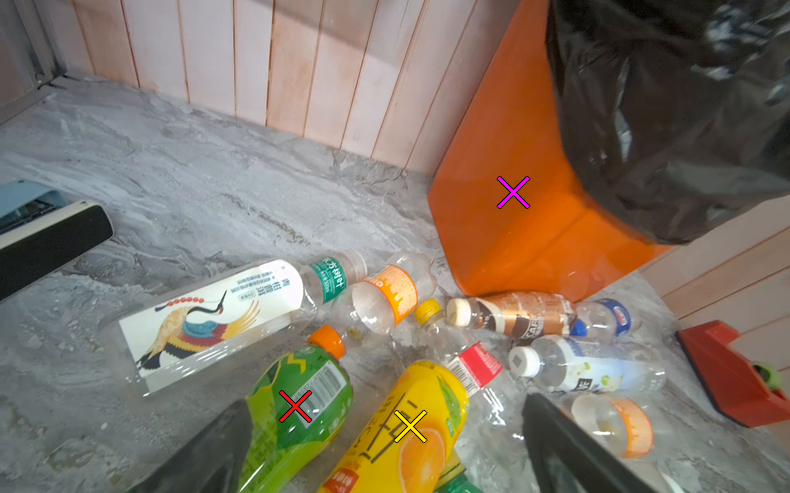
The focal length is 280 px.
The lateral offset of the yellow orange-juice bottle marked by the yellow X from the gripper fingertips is 1.9 centimetres right.
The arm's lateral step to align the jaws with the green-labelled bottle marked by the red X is 5.7 centimetres left.
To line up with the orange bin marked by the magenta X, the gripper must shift right.
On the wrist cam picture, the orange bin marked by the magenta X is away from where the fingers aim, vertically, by 0.6 centimetres up.
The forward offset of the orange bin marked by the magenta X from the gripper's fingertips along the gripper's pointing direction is 24.8 centimetres.
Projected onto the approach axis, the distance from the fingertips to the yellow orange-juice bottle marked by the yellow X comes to 6.6 centimetres.
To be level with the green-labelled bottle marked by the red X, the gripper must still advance 5.6 centimetres.
